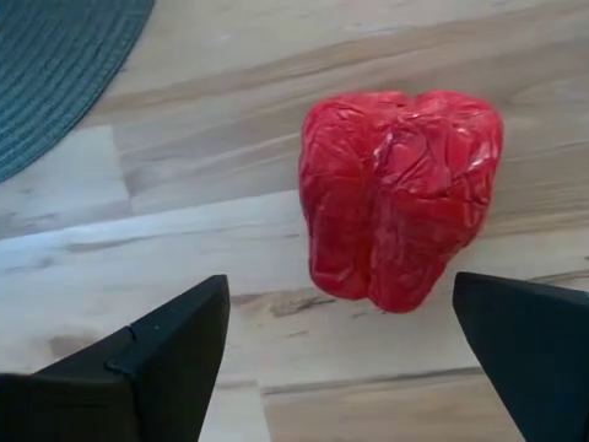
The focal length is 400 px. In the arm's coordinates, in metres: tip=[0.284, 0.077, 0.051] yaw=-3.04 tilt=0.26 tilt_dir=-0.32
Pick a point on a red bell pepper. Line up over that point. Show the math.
Red bell pepper: at (400, 215)
Going straight down, the gripper lands at: (352, 265)
Offset right in the picture ≈ 0.014 m
Offset up in the picture ≈ 0.020 m
Picture right, in the arm's axes = (cos(yaw), sin(yaw)) = (cos(-3.04), sin(-3.04)) = (-0.995, -0.101)
Picture up, in the arm's axes = (-sin(yaw), cos(yaw)) = (0.101, -0.995)
Move = offset right × picture right + offset up × picture up = 0.014 × (-0.995, -0.101) + 0.020 × (0.101, -0.995) = (-0.012, -0.021) m
New position = tip + move = (0.284, 0.077) + (-0.012, -0.021) = (0.272, 0.056) m
Length of the move = √((-0.012)² + (-0.021)²) = 0.024 m
Lined up already (within 0.02 m)? 0.024 ≥ 0.02, so no
